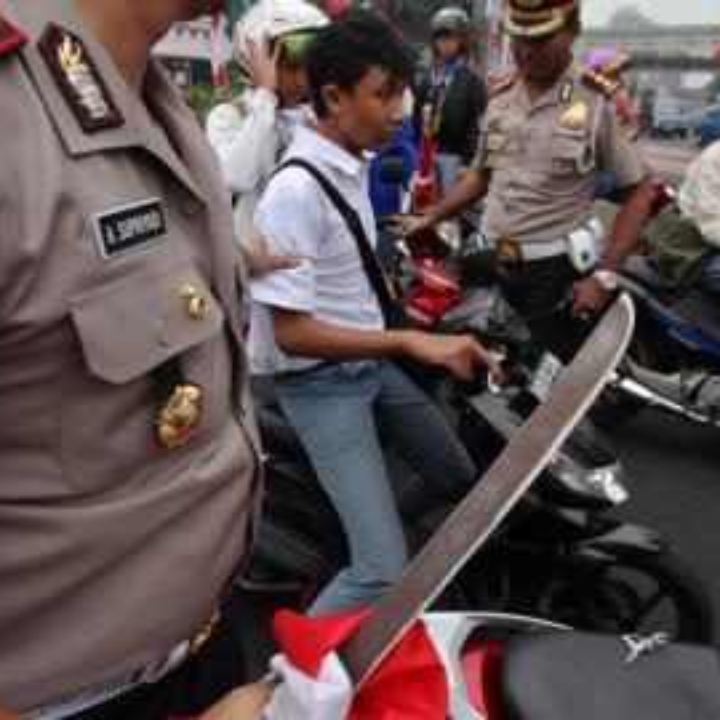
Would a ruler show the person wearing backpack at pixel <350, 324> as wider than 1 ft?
yes
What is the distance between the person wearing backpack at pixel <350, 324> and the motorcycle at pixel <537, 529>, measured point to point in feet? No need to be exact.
approximately 2 ft
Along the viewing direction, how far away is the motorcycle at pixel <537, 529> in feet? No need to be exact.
approximately 7 ft
